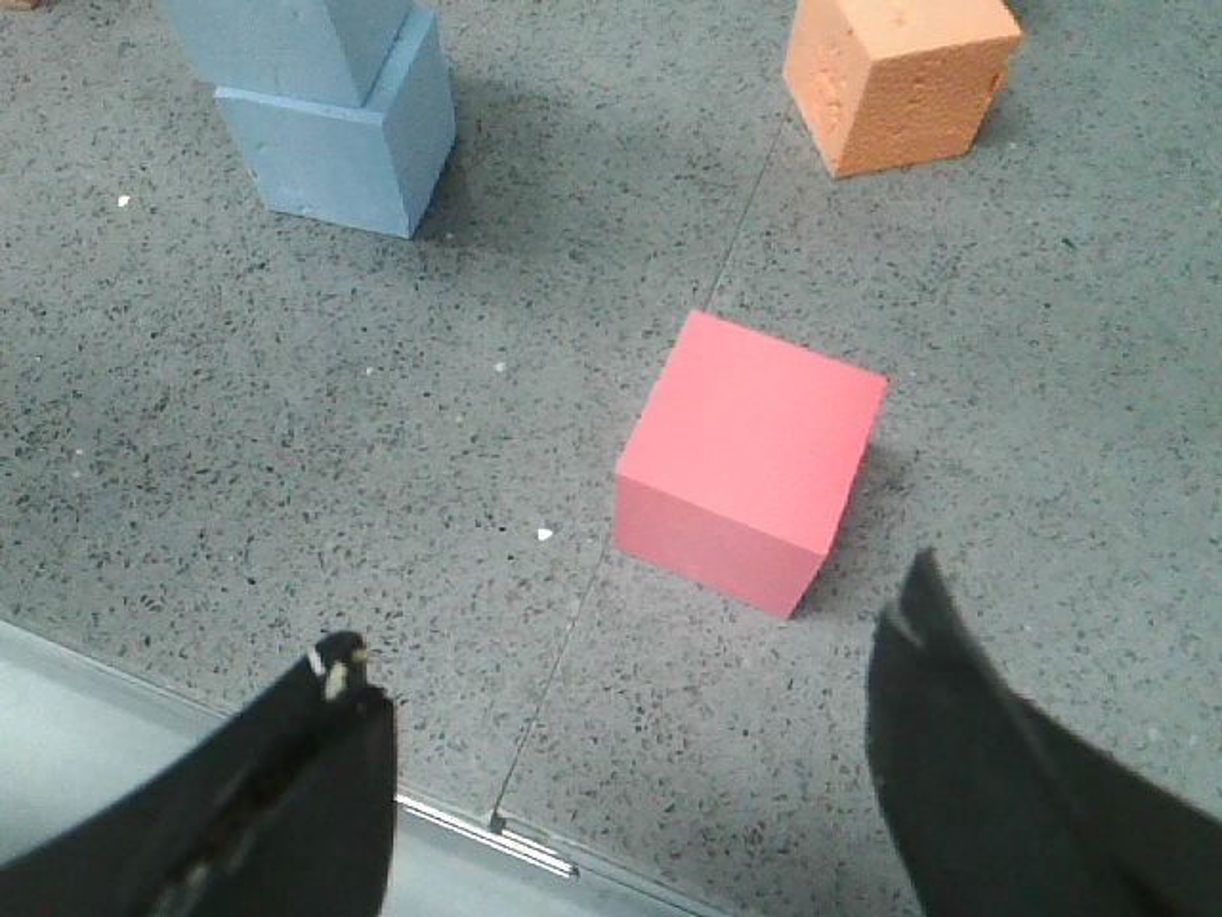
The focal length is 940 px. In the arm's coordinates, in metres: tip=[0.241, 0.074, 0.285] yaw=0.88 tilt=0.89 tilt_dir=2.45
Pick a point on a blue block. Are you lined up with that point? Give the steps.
Blue block: at (354, 167)
Where the gripper would land if lowered vertically: (632, 864)
Offset right in the picture ≈ -0.094 m
Offset up in the picture ≈ 0.226 m
Picture right, in the arm's axes = (cos(yaw), sin(yaw)) = (cos(0.88), sin(0.88)) = (0.637, 0.771)
Picture up, in the arm's axes = (-sin(yaw), cos(yaw)) = (-0.771, 0.637)
Move = offset right * picture right + offset up * picture up = -0.094 * (0.637, 0.771) + 0.226 * (-0.771, 0.637) = (-0.234, 0.071) m
Target = tip + move = (0.241, 0.074) + (-0.234, 0.071) = (0.007, 0.145) m
Length of the move = sqrt((-0.234)^2 + 0.071^2) = 0.245 m
Lined up (within 0.02 m)? 0.245 >= 0.02, so no
